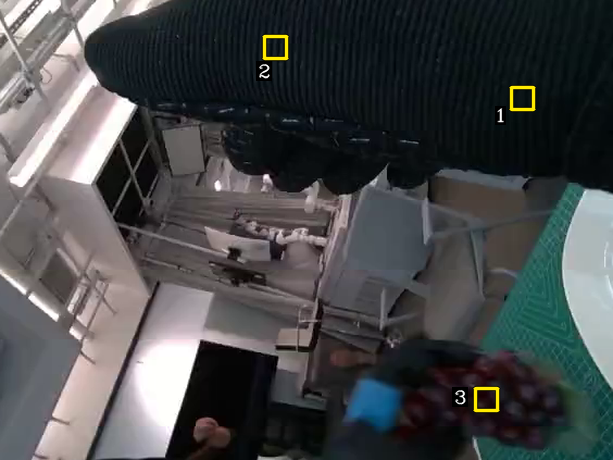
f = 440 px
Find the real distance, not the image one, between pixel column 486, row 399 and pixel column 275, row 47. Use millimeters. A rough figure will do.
213 mm
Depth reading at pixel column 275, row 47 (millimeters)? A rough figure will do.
82 mm
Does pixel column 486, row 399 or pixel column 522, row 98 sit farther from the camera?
Pixel column 486, row 399
